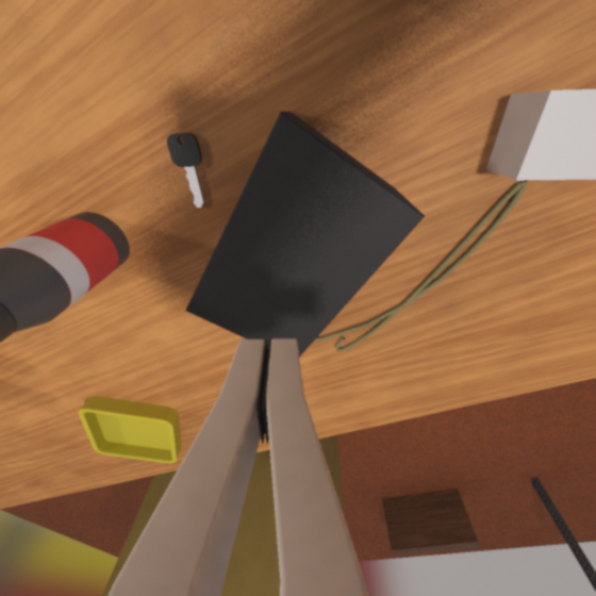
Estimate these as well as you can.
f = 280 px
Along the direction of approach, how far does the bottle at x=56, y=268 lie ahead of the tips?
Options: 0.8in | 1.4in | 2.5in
2.5in

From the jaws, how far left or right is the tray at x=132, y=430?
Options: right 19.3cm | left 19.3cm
left 19.3cm

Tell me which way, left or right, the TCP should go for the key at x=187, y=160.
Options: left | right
left

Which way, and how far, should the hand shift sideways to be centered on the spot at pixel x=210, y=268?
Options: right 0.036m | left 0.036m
left 0.036m

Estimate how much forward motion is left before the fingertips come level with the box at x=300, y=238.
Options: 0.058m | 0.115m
0.058m

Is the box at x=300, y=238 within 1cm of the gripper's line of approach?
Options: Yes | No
No

